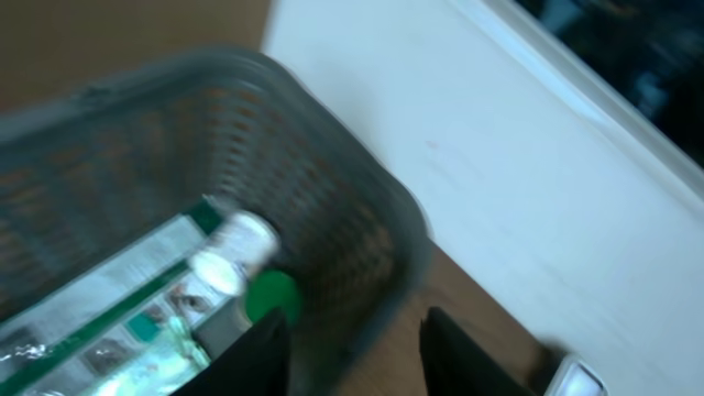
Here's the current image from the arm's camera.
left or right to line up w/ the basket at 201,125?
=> left
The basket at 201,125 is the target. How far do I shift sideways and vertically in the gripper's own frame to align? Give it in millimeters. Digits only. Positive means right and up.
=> (-169, -29)
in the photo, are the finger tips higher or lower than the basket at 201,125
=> lower
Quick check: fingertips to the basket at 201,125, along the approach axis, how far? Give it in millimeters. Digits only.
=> 318
